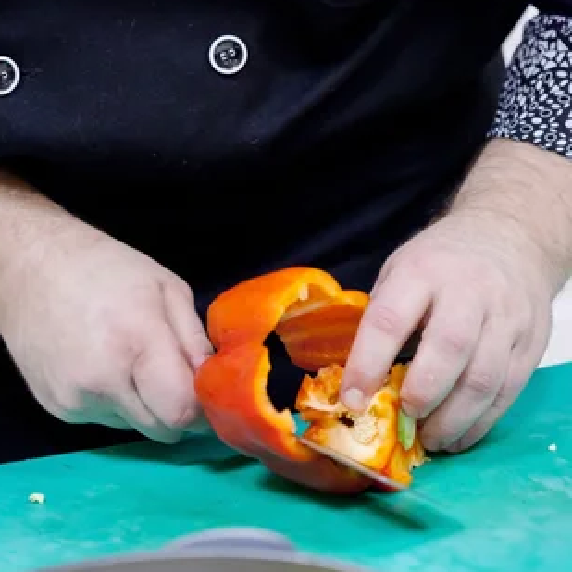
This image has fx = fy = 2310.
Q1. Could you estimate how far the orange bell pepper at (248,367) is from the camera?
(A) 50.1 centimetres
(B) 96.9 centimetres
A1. (B)

